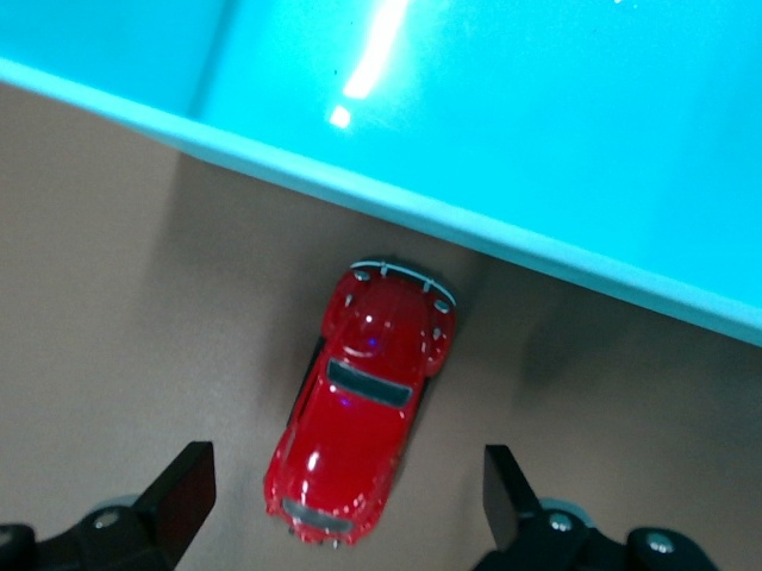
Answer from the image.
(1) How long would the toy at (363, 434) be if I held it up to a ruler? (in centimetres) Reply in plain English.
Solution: Physically, the toy at (363, 434) is about 10.8 centimeters in length.
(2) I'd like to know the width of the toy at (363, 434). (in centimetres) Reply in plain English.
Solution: The real-world width of the toy at (363, 434) is close to 4.3 centimeters.
